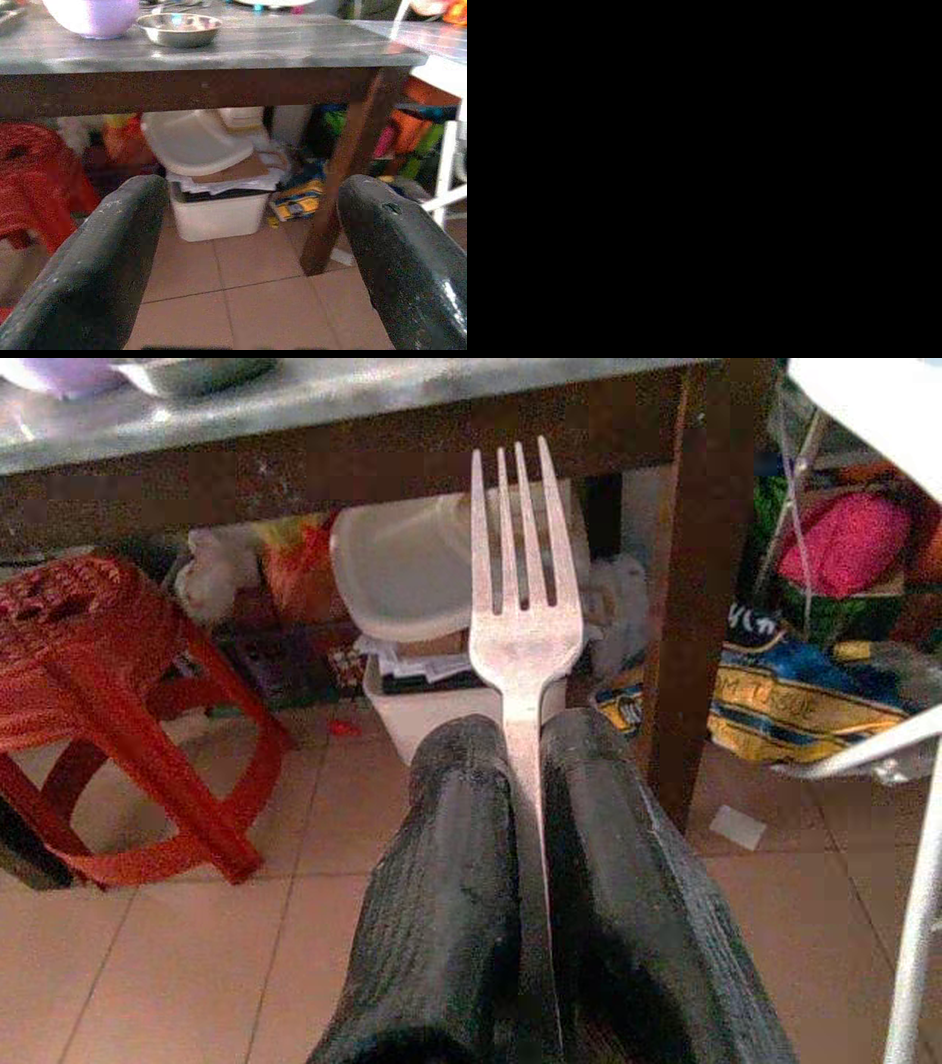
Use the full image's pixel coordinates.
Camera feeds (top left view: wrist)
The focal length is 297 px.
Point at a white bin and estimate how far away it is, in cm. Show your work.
Location: (219, 211)
Edges: (173, 211), (261, 221)
Span in pixels = sqrt((261 - 173)^2 + (221 - 211)^2) = 89 px
Real span: about 32.0 cm
Distance = focal length * real span / span in pixels = 297 * 32.0 / 89 = 106.8 cm
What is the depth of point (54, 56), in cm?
40.3
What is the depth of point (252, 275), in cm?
98.5
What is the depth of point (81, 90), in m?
0.426
